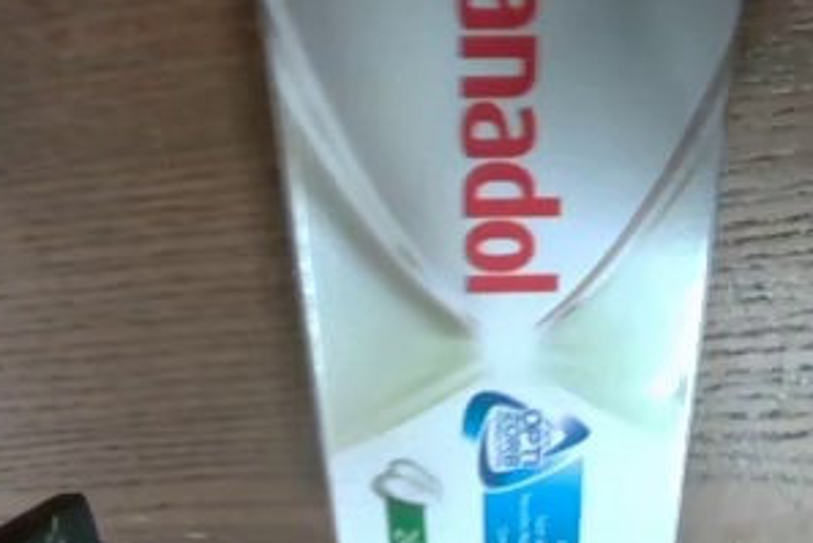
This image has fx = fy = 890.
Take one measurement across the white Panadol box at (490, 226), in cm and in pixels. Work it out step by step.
True span ≈ 5.0 cm
Endpoints: (293, 226), (710, 226)
Span in the image = 710 - 293 = 417 px
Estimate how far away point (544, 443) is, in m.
0.12
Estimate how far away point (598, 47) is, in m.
0.10
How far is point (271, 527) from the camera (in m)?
0.16
